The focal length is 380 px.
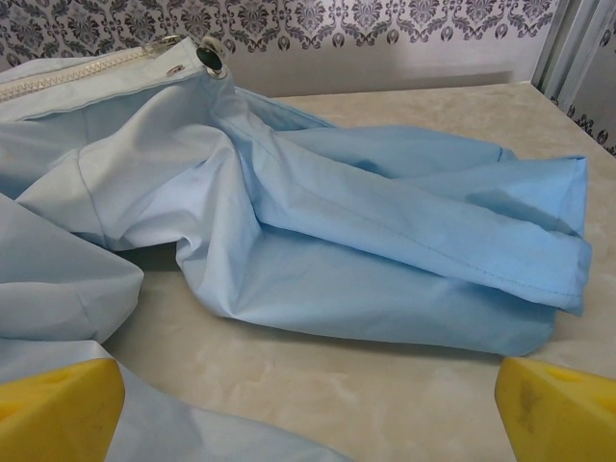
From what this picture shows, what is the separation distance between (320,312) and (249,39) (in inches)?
13.54

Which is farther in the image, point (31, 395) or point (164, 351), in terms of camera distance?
point (164, 351)

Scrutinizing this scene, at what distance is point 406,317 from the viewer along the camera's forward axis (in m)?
0.174

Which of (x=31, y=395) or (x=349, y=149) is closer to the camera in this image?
(x=31, y=395)

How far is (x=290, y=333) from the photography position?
201 millimetres

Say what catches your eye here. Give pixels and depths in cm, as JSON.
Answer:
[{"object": "sleeve", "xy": [404, 260], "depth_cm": 18.2}]

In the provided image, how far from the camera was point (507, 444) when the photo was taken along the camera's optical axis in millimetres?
159

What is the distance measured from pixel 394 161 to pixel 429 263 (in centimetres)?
7.2

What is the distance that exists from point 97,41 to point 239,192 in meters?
0.330

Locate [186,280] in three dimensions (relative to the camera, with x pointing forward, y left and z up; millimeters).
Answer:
(210, 68, -25)

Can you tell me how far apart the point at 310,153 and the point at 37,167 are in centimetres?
14.1

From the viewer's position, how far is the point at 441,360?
0.614 ft

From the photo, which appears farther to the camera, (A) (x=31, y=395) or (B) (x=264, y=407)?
(B) (x=264, y=407)

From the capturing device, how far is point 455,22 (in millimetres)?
405

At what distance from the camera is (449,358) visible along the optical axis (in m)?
0.188

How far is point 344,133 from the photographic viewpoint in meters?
0.257

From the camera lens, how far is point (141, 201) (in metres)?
0.202

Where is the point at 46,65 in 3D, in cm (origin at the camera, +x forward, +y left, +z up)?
(23.2, 16.2, 10.5)
